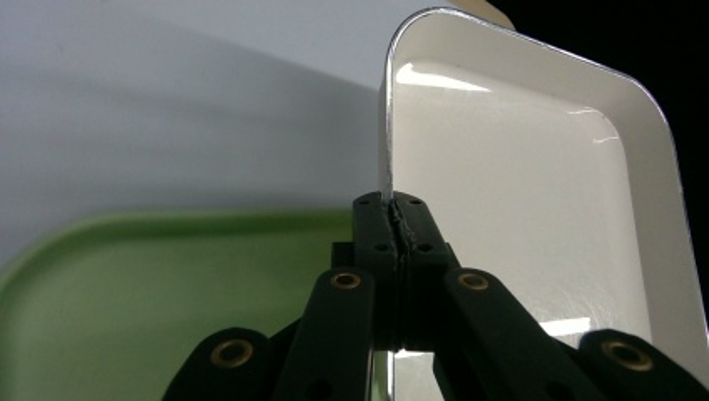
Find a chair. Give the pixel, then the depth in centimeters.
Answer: chair not visible
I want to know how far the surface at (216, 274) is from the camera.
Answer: 14 cm
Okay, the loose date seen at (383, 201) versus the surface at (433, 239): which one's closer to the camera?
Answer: not in this picture
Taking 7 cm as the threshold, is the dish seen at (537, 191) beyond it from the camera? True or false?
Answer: true
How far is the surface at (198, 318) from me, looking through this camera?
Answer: 13 cm
